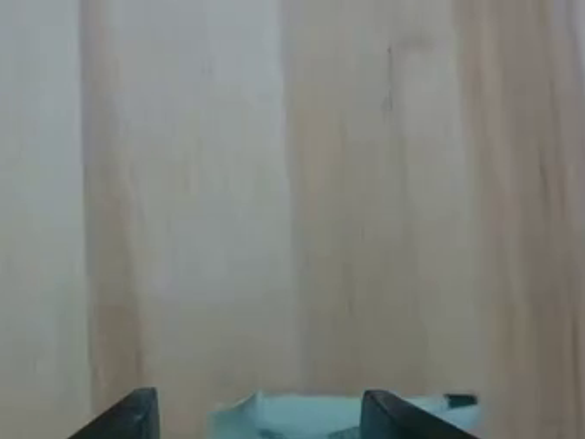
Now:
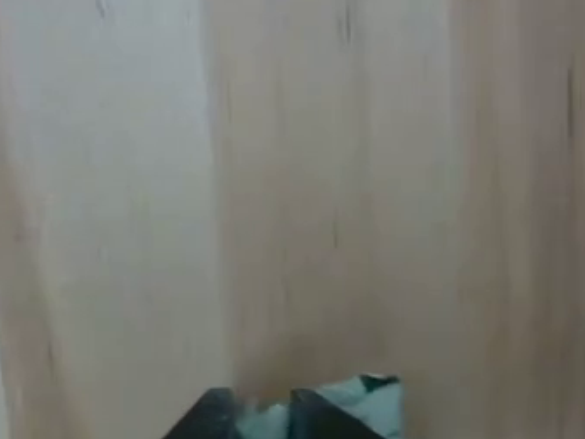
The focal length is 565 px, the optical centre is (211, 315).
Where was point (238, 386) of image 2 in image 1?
[306, 386]
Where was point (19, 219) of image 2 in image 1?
[120, 233]
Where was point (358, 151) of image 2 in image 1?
[398, 198]
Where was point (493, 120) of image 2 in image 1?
[492, 182]
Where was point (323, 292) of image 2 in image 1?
[374, 306]
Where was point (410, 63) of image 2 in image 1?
[433, 137]
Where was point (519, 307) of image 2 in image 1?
[521, 324]
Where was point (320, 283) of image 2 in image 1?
[372, 299]
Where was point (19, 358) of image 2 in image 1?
[109, 358]
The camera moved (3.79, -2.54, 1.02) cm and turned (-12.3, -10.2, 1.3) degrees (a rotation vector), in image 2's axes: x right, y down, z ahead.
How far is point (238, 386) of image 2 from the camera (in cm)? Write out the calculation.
Match in image 1: (306, 386)
Lens distortion: small
Corrected for the turn = (306, 386) rotated by (12.3, 10.2, -1.3) degrees = (414, 261)
Parallax in x = 414 - 238 = 176 px
Pixels from centre = 414 - 211 = 203 px
Depth = (focal length × move right - pixels from centre × move ahead) / parallax = (565 × 3.79 - 203 × 1.02) / 176 = (2141.35 - 207.06) / 176 = 1934.29 / 176 = 11.0 cm
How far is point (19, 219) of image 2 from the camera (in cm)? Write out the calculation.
Match in image 1: (120, 233)
Lens distortion: small
Corrected for the turn = (120, 233) rotated by (12.3, 10.2, -1.3) degrees = (216, 106)
Parallax in x = 216 - 19 = 197 px
Pixels from centre = 216 - 211 = 5 px
Depth = (focal length × move right - pixels from centre × move ahead) / parallax = (565 × 3.79 - 5 × 1.02) / 197 = (2141.35 - 5.1) / 197 = 2136.25 / 197 = 10.8 cm
